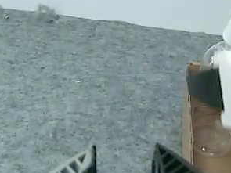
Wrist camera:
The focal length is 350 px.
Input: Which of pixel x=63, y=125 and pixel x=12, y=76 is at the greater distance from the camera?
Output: Of pixel x=63, y=125 and pixel x=12, y=76, the one sitting further away is pixel x=12, y=76.
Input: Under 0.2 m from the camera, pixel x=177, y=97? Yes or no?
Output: No
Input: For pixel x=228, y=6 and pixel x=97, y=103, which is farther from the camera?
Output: Seen from the camera, of pixel x=228, y=6 and pixel x=97, y=103 the further one is pixel x=228, y=6.
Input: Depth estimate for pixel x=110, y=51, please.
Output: In camera coordinates, pixel x=110, y=51 has a depth of 0.455 m.
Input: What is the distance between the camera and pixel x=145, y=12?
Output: Measured from the camera, pixel x=145, y=12 is 0.555 m away.
